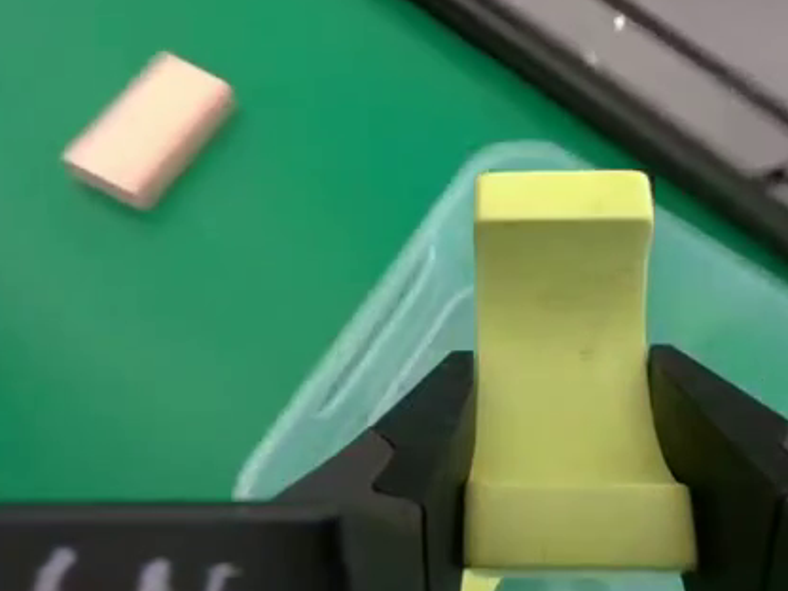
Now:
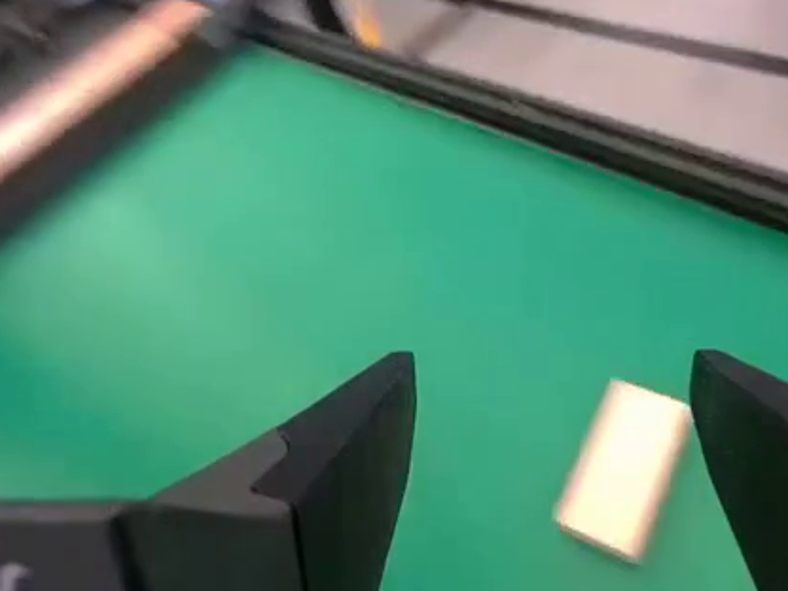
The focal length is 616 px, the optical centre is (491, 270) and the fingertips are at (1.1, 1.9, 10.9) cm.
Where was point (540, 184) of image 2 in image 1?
out of view
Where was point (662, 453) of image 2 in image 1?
[188, 116]
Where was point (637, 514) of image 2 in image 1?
[149, 161]
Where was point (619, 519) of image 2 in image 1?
[129, 164]
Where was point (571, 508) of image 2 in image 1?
[83, 150]
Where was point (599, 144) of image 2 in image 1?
out of view
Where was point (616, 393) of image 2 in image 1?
[163, 63]
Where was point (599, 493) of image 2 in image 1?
[115, 141]
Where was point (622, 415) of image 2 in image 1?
[159, 80]
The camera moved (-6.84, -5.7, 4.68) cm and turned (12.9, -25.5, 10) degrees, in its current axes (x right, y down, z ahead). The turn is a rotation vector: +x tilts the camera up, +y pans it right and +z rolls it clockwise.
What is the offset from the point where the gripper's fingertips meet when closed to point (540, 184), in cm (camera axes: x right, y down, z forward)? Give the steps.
In image 1: out of view, so can't triangulate
Depth by eye ≈ 34.7 cm
Right of the camera = (x − centre x) × depth ÷ focal length = (540 − 491) × 34.7 ÷ 616 = 2.8 cm
Down from the camera = (y − centre y) × depth ÷ focal length = (184 − 270) × 34.7 ÷ 616 = -4.8 cm
Offset = (right, down, depth) − fingertips = (2.8, -4.8, 34.7) − (1.1, 1.9, 10.9) = (1.7, -6.7, 23.8) cm
Between the fingers? no
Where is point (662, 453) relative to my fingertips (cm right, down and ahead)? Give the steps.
In image 1: (188, 116)
Lens distortion: small
Without the rotation = (188, 116) rotated by (-12.9, 25.5, -10) degrees = (479, 293)
Shift in x = 479 − 662 = -183 px
Pixels from centre = 479 − 491 = -12 px
Depth = (focal length × move right − pixels from centre × move ahead) ÷ shift = (616 × (-6.84) − (-12) × 4.68) ÷ (-183) = (-4213.44 − (-56.16)) ÷ (-183) = -4157.28 ÷ (-183) = 22.7 cm
Right of the camera = (x − centre x) × depth ÷ focal length = (662 − 491) × 22.7 ÷ 616 = 6.3 cm
Down from the camera = (y − centre y) × depth ÷ focal length = (453 − 270) × 22.7 ÷ 616 = 6.7 cm
Offset = (right, down, depth) − fingertips = (6.3, 6.7, 22.7) − (1.1, 1.9, 10.9) = (5.2, 4.8, 11.8) cm
Between the fingers? no
